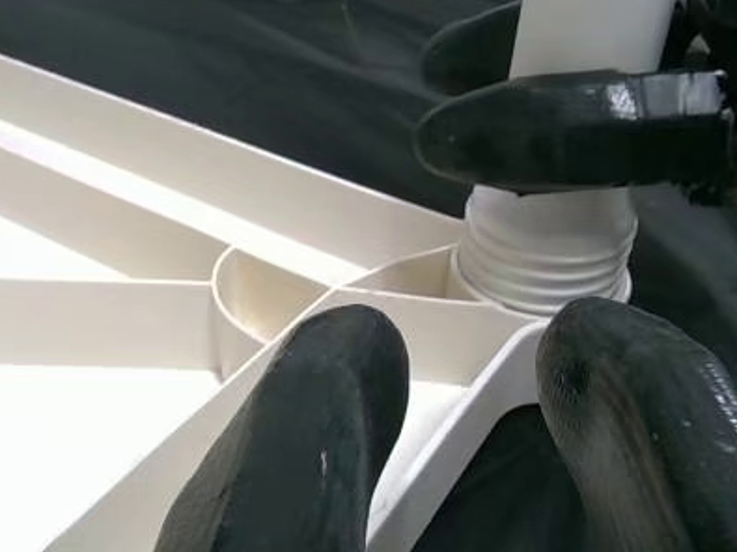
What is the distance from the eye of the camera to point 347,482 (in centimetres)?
6.5

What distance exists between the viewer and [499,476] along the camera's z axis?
0.186 metres

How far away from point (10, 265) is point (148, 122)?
6.6 centimetres

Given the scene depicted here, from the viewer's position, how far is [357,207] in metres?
0.237

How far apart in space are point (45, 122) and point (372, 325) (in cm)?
24.4

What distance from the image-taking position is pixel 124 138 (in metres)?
0.279

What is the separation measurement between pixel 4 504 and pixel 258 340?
0.066 metres

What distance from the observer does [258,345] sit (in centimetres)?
19.2

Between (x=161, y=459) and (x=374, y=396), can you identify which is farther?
(x=161, y=459)

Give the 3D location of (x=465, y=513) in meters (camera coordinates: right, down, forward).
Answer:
(0.023, 0.056, 0.177)

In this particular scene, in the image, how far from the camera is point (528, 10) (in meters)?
0.188

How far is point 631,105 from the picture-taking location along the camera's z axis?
0.164m

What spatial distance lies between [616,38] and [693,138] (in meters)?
0.031

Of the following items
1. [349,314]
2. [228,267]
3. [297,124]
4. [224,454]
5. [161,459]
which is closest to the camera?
[224,454]

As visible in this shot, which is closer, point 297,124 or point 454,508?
point 454,508

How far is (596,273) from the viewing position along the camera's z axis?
197 millimetres

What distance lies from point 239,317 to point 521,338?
3.17 inches

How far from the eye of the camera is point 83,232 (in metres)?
0.257

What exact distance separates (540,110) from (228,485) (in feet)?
0.415

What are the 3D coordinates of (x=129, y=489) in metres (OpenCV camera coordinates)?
(-0.046, 0.041, 0.147)

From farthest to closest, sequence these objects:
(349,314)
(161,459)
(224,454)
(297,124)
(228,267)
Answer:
(297,124), (228,267), (161,459), (349,314), (224,454)

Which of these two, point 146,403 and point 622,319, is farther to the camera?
point 146,403

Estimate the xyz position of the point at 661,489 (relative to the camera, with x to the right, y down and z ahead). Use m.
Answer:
(0.024, 0.018, 0.062)
